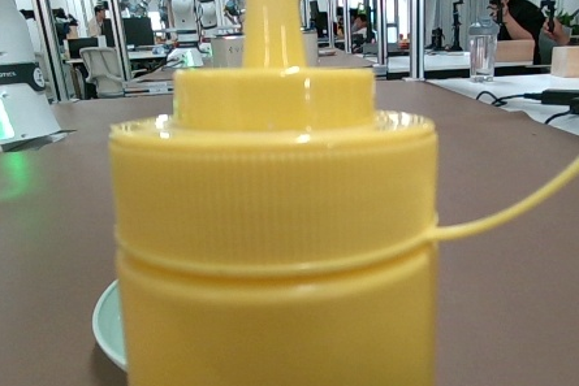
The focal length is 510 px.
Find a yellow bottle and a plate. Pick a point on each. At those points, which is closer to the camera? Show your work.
Yellow bottle: at (276, 259), depth ≈ 7.0 cm
Plate: at (109, 334), depth ≈ 29.4 cm
Depths: 7.0 < 29.4
Closer: yellow bottle
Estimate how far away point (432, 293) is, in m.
0.089
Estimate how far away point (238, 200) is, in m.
0.068
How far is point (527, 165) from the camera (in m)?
0.654
